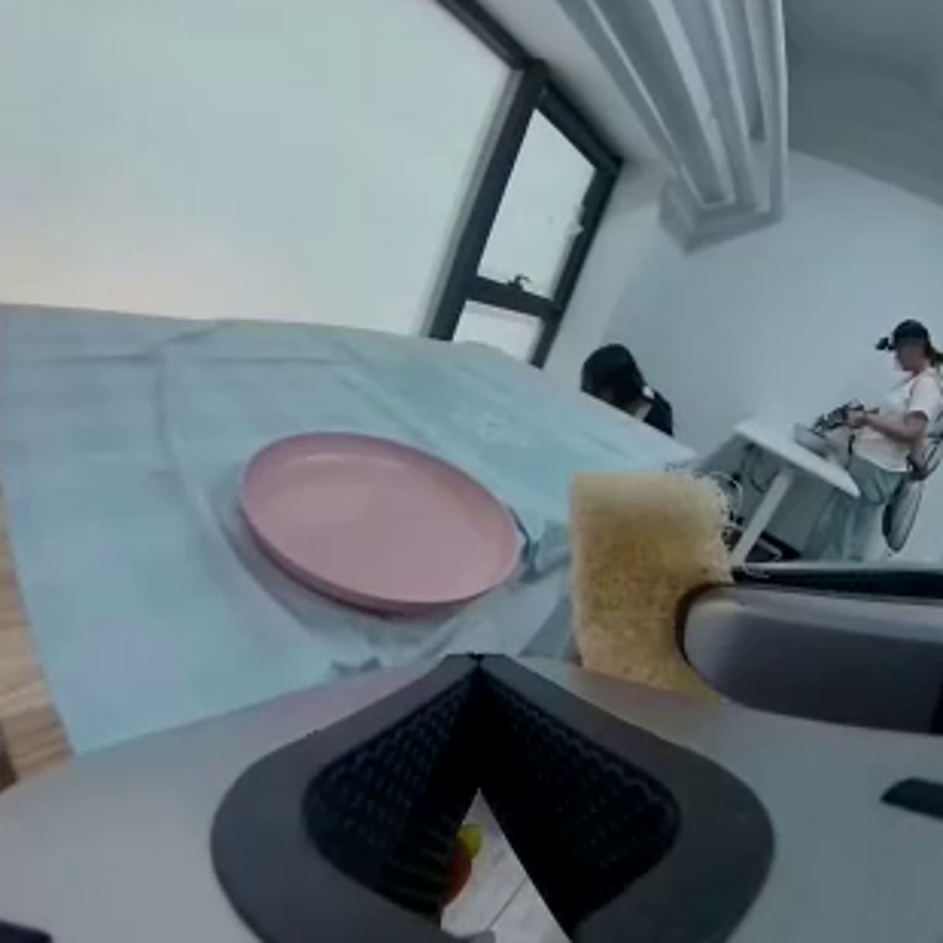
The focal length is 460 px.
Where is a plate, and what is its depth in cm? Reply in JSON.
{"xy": [384, 524], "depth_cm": 40.4}
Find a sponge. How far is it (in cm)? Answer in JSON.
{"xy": [649, 576], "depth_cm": 11.1}
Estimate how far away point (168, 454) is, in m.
0.378
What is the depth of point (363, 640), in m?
0.284
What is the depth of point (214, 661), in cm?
22.6
